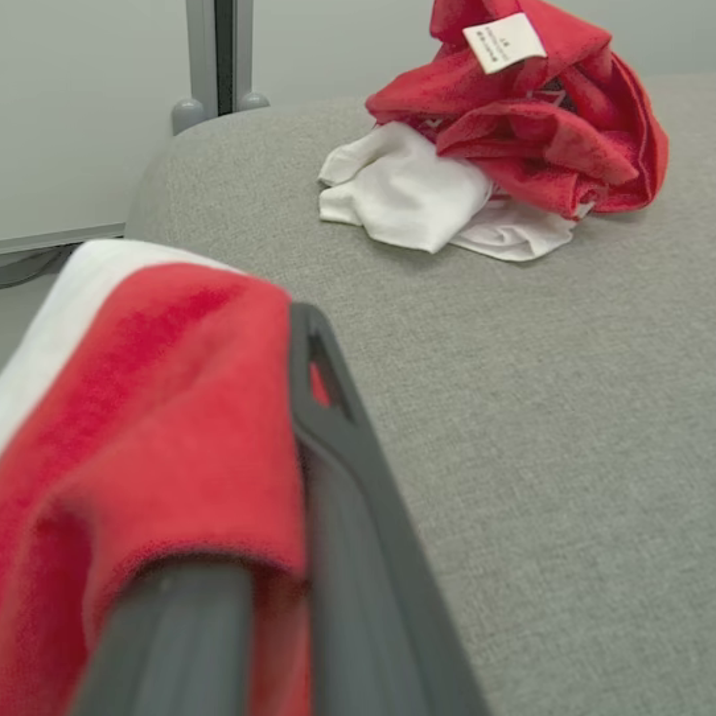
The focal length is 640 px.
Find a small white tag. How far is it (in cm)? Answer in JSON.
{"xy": [506, 41], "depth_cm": 27.5}
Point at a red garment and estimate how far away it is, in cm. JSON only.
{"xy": [552, 124], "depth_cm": 28.9}
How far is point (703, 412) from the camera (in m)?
0.255
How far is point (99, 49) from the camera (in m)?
0.689
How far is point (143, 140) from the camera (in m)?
0.770
